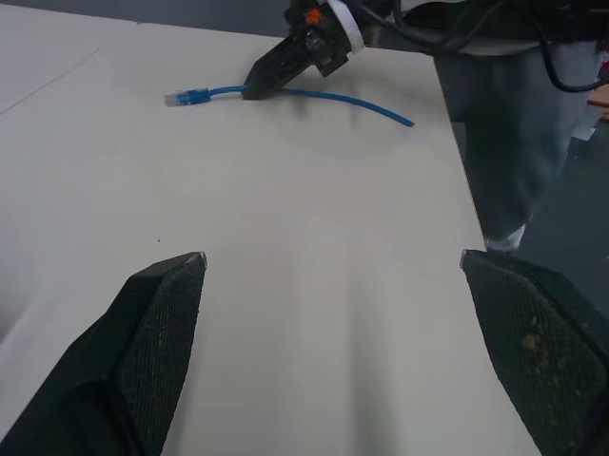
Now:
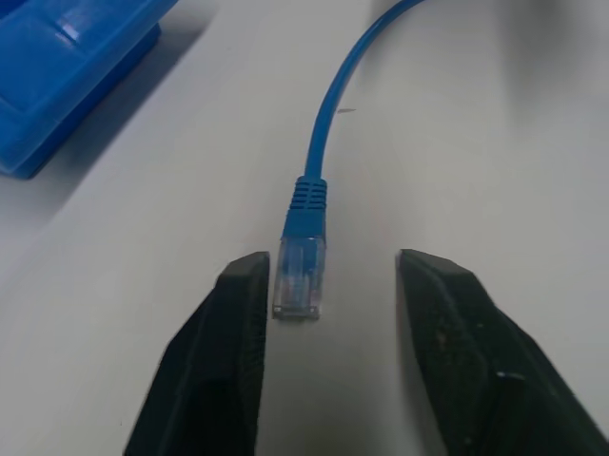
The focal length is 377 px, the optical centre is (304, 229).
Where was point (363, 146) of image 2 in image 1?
out of view
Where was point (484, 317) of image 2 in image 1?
on the gripper
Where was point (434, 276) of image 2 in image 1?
on the gripper
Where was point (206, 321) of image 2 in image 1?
on the gripper
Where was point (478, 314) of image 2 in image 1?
on the gripper
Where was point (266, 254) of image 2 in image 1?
on the gripper
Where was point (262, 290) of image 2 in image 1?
on the gripper
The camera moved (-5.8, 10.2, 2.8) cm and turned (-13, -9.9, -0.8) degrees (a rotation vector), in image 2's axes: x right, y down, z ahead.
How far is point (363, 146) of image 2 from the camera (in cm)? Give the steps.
Match in image 1: out of view, so can't triangulate
Depth: about 12.7 cm
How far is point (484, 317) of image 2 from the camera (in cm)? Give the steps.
Match in image 1: it moves with the camera, so can't triangulate
Depth: about 6.8 cm
